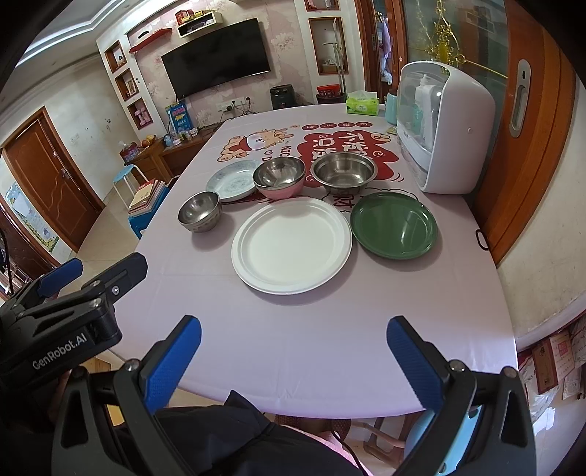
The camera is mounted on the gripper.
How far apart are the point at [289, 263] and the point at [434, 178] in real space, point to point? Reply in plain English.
roughly 35.7 cm

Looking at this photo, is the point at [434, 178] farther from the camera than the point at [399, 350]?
yes

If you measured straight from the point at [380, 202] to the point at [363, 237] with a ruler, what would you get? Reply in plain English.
My estimate is 10.5 cm.

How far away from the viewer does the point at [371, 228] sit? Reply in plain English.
It's roughly 40.8 cm from the lens.

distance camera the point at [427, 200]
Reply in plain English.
It's 43.8 cm away.

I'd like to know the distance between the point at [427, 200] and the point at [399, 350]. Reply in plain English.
I'd say 45.8 cm.

